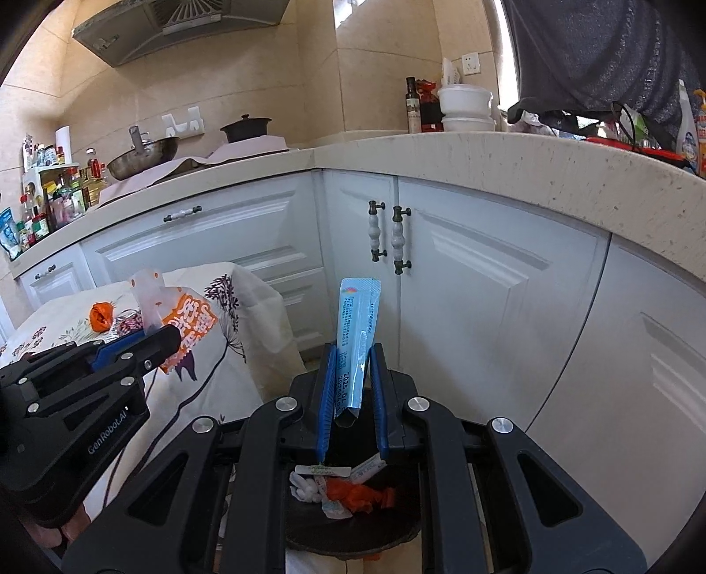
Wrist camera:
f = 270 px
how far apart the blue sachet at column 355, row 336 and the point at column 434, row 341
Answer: approximately 36.0cm
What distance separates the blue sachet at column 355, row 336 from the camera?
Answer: approximately 12.4cm
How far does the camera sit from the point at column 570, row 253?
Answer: approximately 18.7cm
